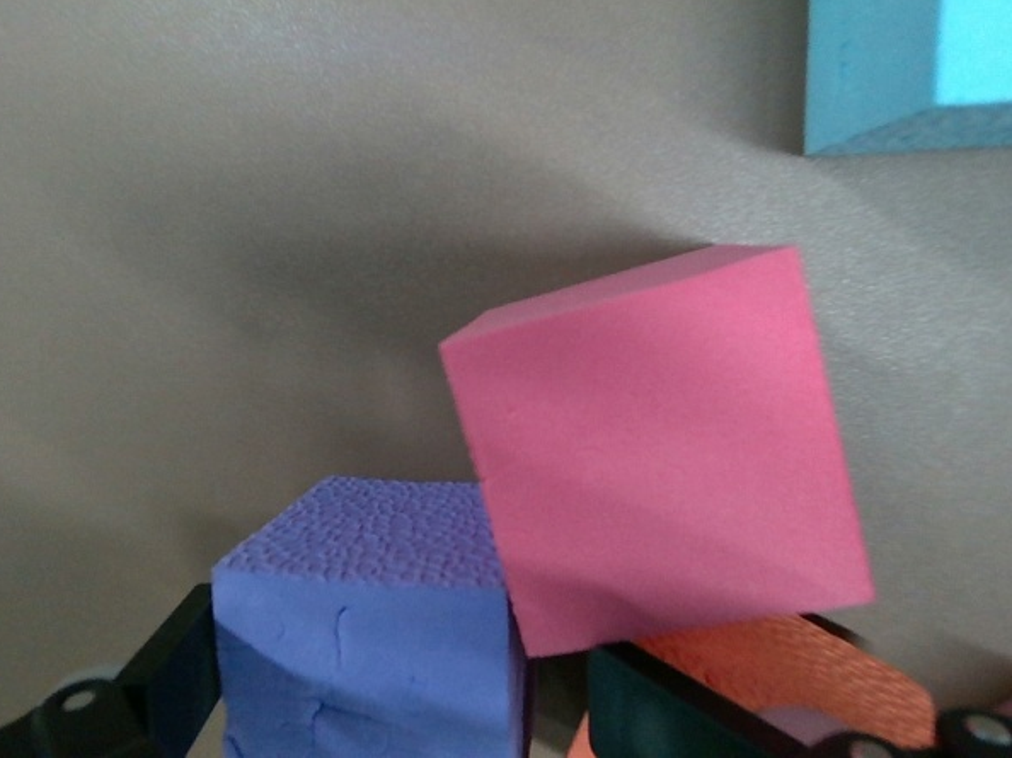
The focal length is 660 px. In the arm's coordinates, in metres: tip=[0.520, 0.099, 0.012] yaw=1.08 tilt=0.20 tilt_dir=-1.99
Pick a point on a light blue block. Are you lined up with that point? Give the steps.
Light blue block: at (912, 16)
Spot straight below the gripper: (427, 591)
Gap right in the image ≈ 0.088 m
Gap up in the image ≈ 0.117 m
Image right, in the arm's axes = (cos(yaw), sin(yaw)) = (cos(1.08), sin(1.08)) = (0.471, 0.882)
Image up, in the arm's axes = (-sin(yaw), cos(yaw)) = (-0.882, 0.471)
Move = gap right × image right + gap up × image up = 0.088 × (0.471, 0.882) + 0.117 × (-0.882, 0.471) = (-0.062, 0.133) m
Target = tip + move = (0.520, 0.099) + (-0.062, 0.133) = (0.458, 0.232) m
Distance to move = √((-0.062)² + 0.133²) = 0.147 m
Lined up (within 0.02 m)? 0.147 ≥ 0.02, so no
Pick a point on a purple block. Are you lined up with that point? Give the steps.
Purple block: at (370, 643)
Spot straight below the gripper: (427, 591)
Gap right in the image ≈ 0.000 m
Gap up in the image ≈ 0.010 m (measured parallel to the ground, though from here the point appears below the landing spot)
Image right, in the arm's axes = (cos(yaw), sin(yaw)) = (cos(1.08), sin(1.08)) = (0.471, 0.882)
Image up, in the arm's axes = (-sin(yaw), cos(yaw)) = (-0.882, 0.471)
Move = gap right × image right + gap up × image up = 0.000 × (0.471, 0.882) + 0.010 × (-0.882, 0.471) = (-0.009, 0.005) m
Target = tip + move = (0.520, 0.099) + (-0.009, 0.005) = (0.511, 0.104) m
Distance to move = √((-0.009)² + 0.005²) = 0.010 m
Lined up (within 0.02 m)? 0.010 < 0.02, so yes
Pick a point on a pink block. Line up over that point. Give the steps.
Pink block: at (646, 409)
Spot straight below the gripper: (427, 591)
Gap right in the image ≈ 0.048 m
Gap up in the image ≈ 0.059 m
Image right, in the arm's axes = (cos(yaw), sin(yaw)) = (cos(1.08), sin(1.08)) = (0.471, 0.882)
Image up, in the arm's axes = (-sin(yaw), cos(yaw)) = (-0.882, 0.471)
Move = gap right × image right + gap up × image up = 0.048 × (0.471, 0.882) + 0.059 × (-0.882, 0.471) = (-0.029, 0.070) m
Target = tip + move = (0.520, 0.099) + (-0.029, 0.070) = (0.491, 0.169) m
Distance to move = √((-0.029)² + 0.070²) = 0.076 m
Already lined up (within 0.02 m)? 0.076 ≥ 0.02, so no
